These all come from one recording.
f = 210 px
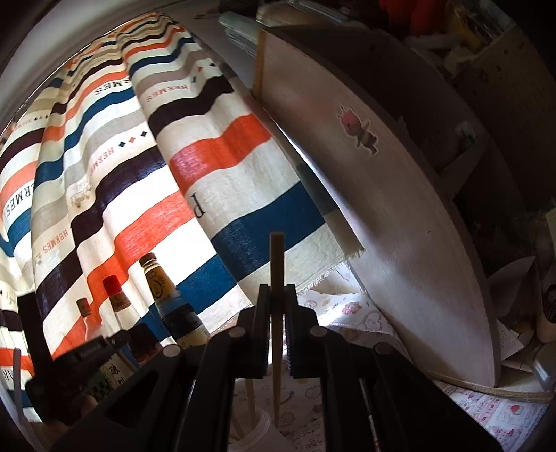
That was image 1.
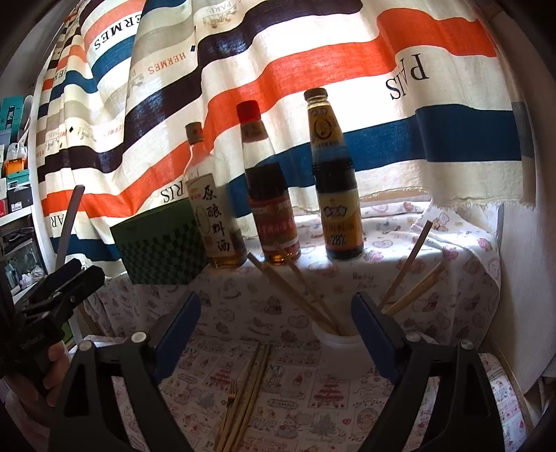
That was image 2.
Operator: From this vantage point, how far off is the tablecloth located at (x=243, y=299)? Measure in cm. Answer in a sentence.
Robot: The depth is 34.0 cm.
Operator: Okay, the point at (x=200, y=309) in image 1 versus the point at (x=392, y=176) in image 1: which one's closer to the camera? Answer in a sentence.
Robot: The point at (x=392, y=176) in image 1 is the nearer one.
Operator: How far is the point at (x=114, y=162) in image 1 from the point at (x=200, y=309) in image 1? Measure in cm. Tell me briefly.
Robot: Around 34.6 cm, point to point.
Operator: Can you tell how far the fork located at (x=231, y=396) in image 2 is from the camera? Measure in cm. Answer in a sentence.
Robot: It's about 24.5 cm away.
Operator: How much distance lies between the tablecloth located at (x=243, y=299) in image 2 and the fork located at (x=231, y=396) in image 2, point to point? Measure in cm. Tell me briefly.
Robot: Just about 16.5 cm.
